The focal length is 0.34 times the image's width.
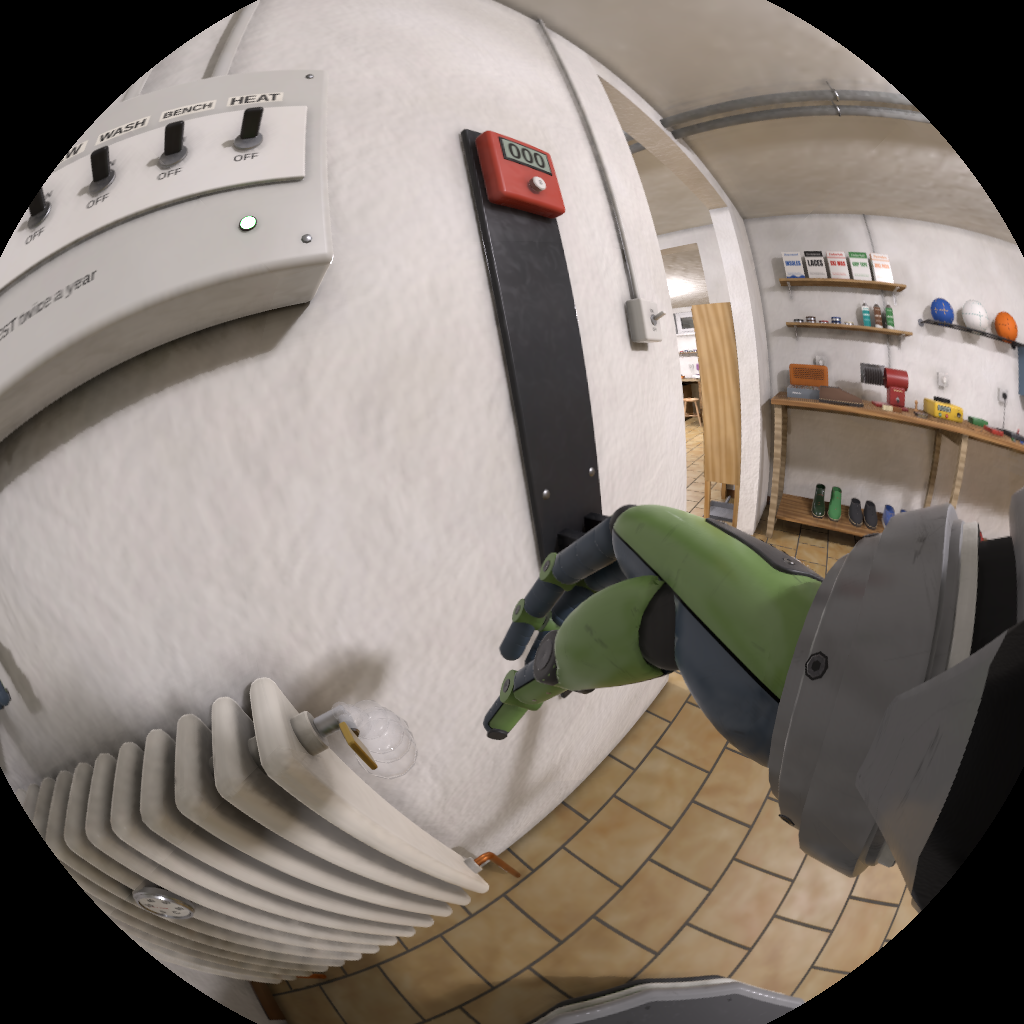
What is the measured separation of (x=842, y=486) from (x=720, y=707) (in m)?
2.764

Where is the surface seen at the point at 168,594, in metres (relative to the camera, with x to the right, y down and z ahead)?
(-0.288, 0.069, 0.180)

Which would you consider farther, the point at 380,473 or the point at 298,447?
the point at 380,473

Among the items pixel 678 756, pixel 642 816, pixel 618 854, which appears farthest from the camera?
pixel 678 756

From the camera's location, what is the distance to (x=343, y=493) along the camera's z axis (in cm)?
28.3

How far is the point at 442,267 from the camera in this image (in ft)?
0.969

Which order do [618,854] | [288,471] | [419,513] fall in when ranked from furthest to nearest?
[618,854] → [419,513] → [288,471]

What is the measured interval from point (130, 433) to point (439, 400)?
0.970 ft

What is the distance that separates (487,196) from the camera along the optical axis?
0.952ft

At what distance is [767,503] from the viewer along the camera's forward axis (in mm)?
2132

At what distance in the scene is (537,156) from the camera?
283 millimetres

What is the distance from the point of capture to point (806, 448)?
176.2 cm

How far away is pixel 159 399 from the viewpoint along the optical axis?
0.156 m

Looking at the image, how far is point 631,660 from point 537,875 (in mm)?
1016

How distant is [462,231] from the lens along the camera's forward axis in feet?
0.974

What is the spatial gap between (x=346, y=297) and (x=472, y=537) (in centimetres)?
28.4

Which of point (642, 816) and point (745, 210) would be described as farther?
point (745, 210)

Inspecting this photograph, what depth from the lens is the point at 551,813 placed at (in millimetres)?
715

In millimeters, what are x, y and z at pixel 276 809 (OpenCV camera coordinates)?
(-168, 213, 138)

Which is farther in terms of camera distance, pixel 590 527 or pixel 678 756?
pixel 678 756

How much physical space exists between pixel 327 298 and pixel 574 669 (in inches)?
12.87

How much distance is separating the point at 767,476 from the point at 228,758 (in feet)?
9.161

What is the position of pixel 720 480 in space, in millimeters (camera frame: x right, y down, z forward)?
(1333, -201, 1923)
